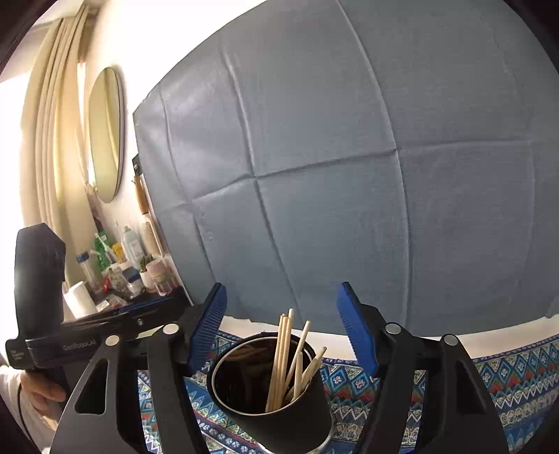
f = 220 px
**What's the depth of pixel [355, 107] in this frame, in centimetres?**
21.4 centimetres

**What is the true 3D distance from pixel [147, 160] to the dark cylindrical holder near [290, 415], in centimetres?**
59.2 centimetres

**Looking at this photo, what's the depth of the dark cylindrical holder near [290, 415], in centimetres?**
12.2 centimetres

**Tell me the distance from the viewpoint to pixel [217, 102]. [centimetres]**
30.4 centimetres

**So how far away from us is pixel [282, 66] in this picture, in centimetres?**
23.3 centimetres

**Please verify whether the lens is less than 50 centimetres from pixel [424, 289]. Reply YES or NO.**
YES

